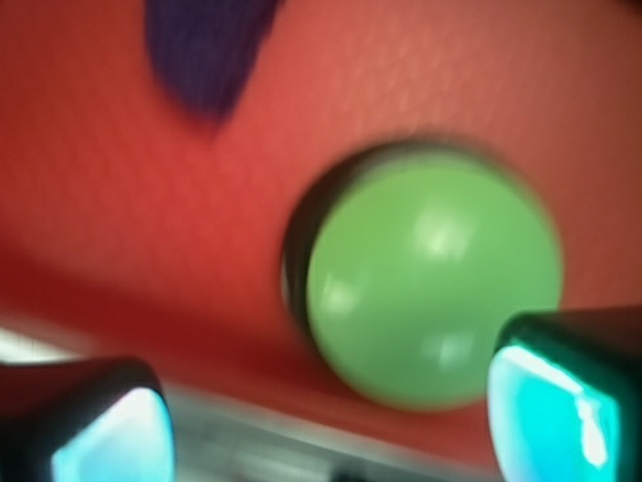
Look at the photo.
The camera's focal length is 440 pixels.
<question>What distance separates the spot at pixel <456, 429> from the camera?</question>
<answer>14.6cm.</answer>
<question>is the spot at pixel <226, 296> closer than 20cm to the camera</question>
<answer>Yes.</answer>
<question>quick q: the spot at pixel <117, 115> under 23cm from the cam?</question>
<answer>Yes.</answer>
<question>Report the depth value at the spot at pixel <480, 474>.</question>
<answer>14.2cm.</answer>
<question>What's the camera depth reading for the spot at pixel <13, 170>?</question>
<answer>14.2cm.</answer>
